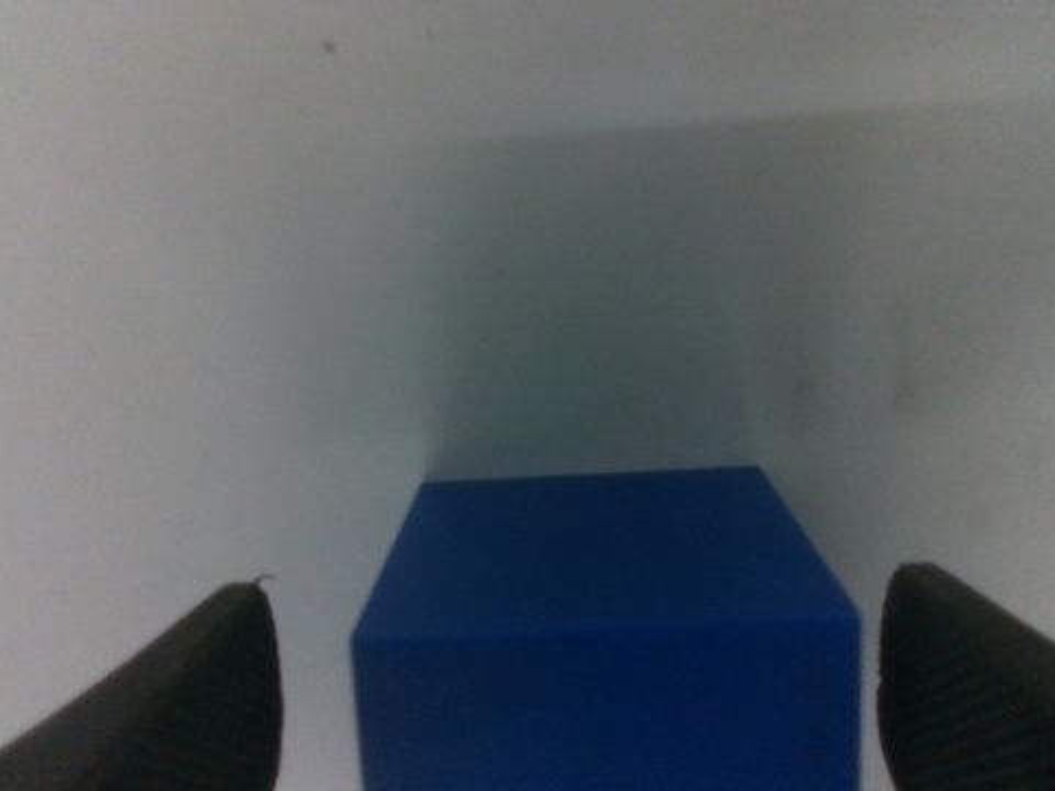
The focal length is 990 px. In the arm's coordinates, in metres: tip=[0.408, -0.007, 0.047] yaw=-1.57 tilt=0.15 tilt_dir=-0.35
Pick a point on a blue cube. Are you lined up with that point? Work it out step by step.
Blue cube: at (605, 633)
Spot straight below the gripper: (577, 655)
Offset right in the image: about 0.003 m
Offset up in the image: about 0.009 m
Image right, in the arm's axes = (cos(yaw), sin(yaw)) = (cos(-1.57), sin(-1.57)) = (0.001, -1.000)
Image up, in the arm's axes = (-sin(yaw), cos(yaw)) = (1.000, 0.001)
Move = offset right * image right + offset up * image up = 0.003 * (0.001, -1.000) + 0.009 * (1.000, 0.001) = (0.009, -0.003) m
Target = tip + move = (0.408, -0.007) + (0.009, -0.003) = (0.417, -0.010) m
Length of the move = sqrt(0.009^2 + (-0.003)^2) = 0.009 m
Lined up (within 0.02 m)? 0.009 < 0.02, so yes
